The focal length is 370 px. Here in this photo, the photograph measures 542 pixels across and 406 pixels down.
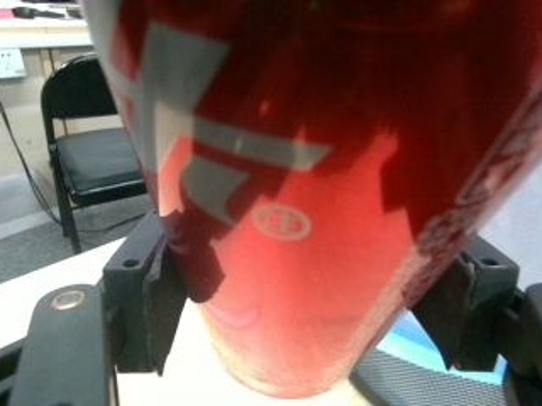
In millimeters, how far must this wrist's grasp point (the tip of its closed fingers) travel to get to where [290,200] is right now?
73

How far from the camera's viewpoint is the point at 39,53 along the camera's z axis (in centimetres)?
118.7

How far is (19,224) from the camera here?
141.9 cm

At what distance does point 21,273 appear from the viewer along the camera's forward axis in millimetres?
1214

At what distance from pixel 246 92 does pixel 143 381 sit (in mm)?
331

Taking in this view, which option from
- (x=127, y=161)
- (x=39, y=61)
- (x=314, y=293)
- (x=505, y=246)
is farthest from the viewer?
(x=39, y=61)

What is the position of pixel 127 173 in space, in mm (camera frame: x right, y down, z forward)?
(-418, -86, 1055)

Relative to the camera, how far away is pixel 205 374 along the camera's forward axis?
316 millimetres

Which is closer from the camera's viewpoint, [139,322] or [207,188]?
[207,188]

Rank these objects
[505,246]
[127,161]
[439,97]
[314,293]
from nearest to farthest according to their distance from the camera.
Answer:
[439,97]
[314,293]
[505,246]
[127,161]

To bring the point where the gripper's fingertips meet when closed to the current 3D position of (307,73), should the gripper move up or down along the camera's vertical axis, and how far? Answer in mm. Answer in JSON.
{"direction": "up", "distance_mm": 19}

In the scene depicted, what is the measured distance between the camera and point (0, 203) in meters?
1.515

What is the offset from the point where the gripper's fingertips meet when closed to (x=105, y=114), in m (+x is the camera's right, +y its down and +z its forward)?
(-0.434, -0.238, 0.820)

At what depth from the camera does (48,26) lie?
1182 millimetres

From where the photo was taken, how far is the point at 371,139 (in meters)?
0.035

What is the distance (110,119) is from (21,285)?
1199 millimetres

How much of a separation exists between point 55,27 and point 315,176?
1.486 m

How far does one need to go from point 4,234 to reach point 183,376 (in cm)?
141.3

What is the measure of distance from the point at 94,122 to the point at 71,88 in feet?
1.994

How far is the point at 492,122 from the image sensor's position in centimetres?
3.5

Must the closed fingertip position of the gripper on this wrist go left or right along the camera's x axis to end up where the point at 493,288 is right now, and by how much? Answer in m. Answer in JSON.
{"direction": "right", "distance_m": 0.036}

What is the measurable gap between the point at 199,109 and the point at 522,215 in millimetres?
174

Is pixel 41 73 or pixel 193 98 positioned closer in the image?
pixel 193 98

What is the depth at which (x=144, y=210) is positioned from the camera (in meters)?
1.607

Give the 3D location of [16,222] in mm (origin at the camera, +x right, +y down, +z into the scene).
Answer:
(-1019, 78, 1423)

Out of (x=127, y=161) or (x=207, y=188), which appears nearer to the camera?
(x=207, y=188)

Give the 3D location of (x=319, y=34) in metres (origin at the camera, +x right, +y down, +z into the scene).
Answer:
(0.004, -0.013, 0.029)
